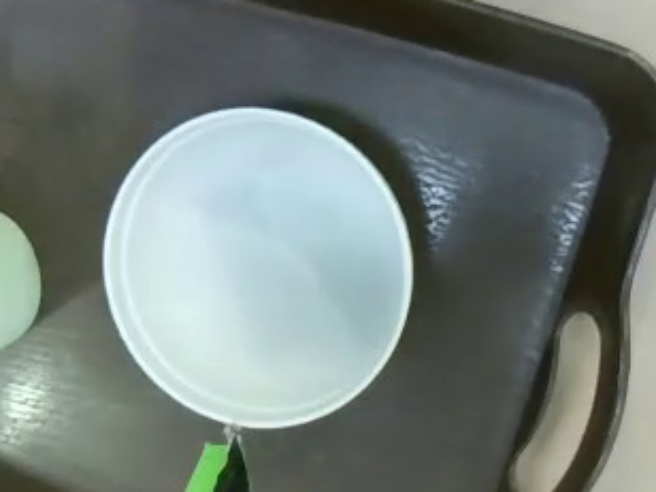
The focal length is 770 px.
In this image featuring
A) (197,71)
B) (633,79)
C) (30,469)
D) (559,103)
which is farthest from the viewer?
(30,469)

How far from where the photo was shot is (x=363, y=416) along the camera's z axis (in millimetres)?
325

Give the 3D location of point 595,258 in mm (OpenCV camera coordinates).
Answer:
(103, 5, 286)

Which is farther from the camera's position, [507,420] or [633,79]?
[507,420]

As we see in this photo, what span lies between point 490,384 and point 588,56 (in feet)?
0.45

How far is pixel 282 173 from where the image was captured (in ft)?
0.99

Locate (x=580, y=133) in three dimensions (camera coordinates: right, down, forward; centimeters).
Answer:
(9.8, -4.5, 28.8)

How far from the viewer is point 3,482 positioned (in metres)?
0.37

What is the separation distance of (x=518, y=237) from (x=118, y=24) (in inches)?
7.70

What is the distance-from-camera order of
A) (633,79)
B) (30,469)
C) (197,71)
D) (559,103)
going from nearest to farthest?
(633,79)
(559,103)
(197,71)
(30,469)

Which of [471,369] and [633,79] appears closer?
[633,79]

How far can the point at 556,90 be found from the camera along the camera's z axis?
11.33 inches

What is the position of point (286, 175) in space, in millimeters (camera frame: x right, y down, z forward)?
(-17, -27, 302)

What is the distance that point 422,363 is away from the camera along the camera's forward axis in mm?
316

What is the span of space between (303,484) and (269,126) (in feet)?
0.54

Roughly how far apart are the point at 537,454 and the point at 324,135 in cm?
16.4

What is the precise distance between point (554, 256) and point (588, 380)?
0.182ft

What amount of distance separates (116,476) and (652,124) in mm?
289

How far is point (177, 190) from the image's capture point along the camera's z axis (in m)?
0.29

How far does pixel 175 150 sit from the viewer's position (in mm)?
273

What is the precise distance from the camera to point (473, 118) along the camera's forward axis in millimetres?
297

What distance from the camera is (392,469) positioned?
1.069ft
